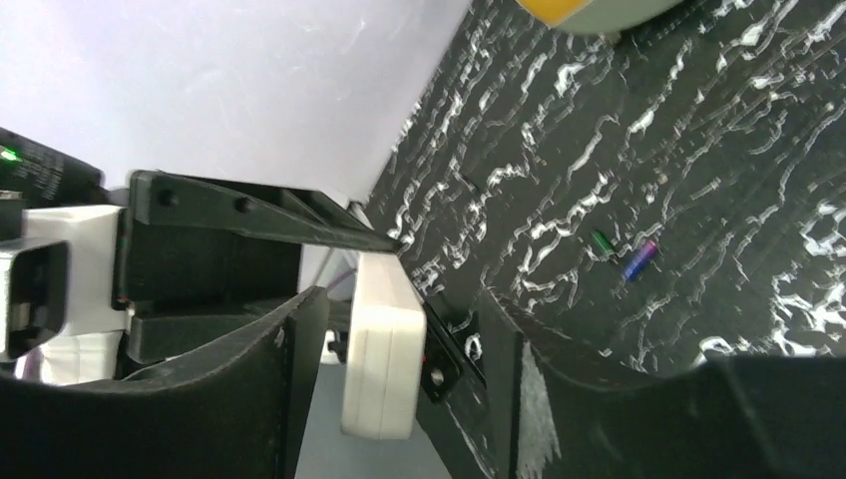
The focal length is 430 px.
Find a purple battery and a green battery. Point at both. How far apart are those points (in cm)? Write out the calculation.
Purple battery: at (647, 251), depth ≈ 41.5 cm
Green battery: at (607, 248), depth ≈ 44.8 cm
Gap in the image plane ≈ 2.6 cm
Depth gap = 44.8 − 41.5 = 3.3 cm
Total distance = √(gap in the image plane² + depth gap²) = √(2.6² + 3.3²) = 4.2 cm
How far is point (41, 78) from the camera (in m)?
0.518
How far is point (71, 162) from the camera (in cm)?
23.3
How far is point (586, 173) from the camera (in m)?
0.488
